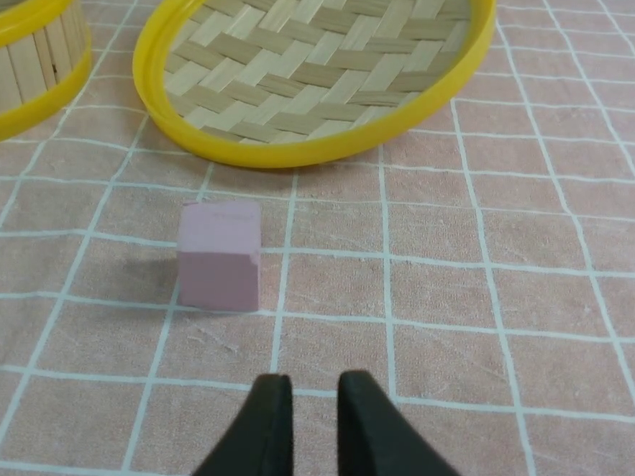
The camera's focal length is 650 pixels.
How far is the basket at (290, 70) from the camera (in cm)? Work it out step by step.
True size ≈ 20.9 cm
Edge pixels: (134, 75), (470, 75)
Size in the image = 470 - 134 = 336 px
Distance from the camera = focal length · true size / size in the image = 650 · 20.9 / 336 = 40.4 cm
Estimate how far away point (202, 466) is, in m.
0.08
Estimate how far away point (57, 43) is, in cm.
40.2
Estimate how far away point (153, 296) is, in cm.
30.3
